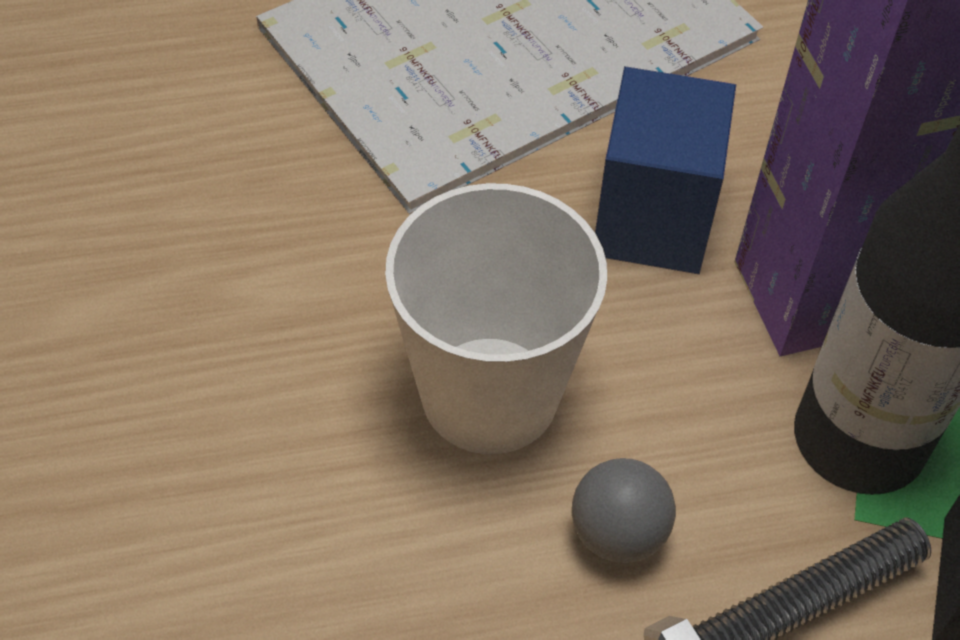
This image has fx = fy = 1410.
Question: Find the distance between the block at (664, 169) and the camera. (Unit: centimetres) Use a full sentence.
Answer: The distance between the lens and the block at (664, 169) is 62.1 cm.

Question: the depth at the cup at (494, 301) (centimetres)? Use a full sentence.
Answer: The camera's distance to the cup at (494, 301) comes out to 63.0 cm.

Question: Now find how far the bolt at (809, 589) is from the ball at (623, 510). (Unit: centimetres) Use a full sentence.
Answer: The ball at (623, 510) and the bolt at (809, 589) are 8.0 cm apart.

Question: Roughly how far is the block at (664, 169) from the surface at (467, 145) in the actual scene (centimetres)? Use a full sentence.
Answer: Taking depth into account, the block at (664, 169) and the surface at (467, 145) are 12.5 cm apart.

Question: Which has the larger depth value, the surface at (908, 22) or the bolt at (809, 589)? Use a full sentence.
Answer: Checking the surface at (908, 22) against the bolt at (809, 589), the farther from the camera turns out to be the bolt at (809, 589).

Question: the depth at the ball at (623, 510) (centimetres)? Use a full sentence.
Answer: From the lens, the ball at (623, 510) is about 55.9 cm away.

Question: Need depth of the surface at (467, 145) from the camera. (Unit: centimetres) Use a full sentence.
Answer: The image puts the surface at (467, 145) at a depth of 70.8 cm.

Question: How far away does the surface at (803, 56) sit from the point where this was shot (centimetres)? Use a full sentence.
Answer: The z-distance from the camera to the surface at (803, 56) is 55.7 cm.

